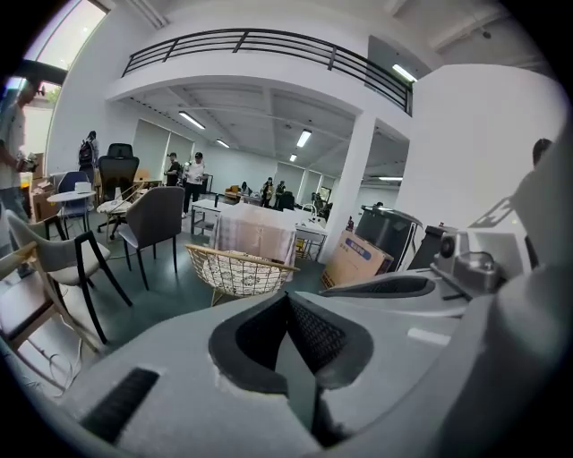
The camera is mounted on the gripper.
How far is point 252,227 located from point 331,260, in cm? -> 103.7
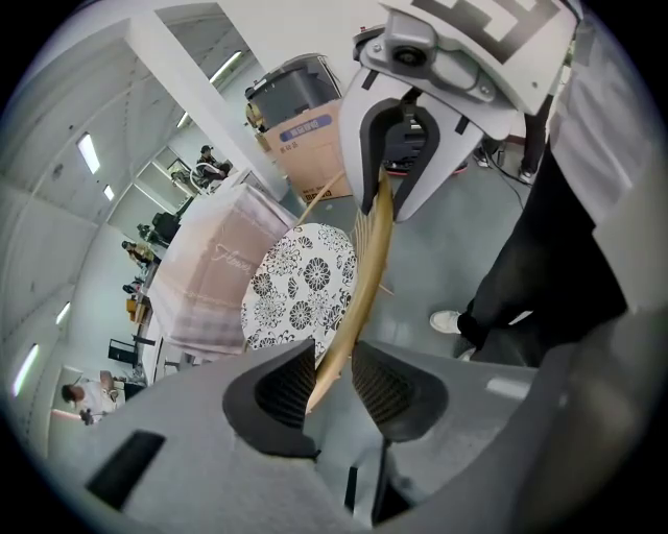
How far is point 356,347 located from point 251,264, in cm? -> 57.7
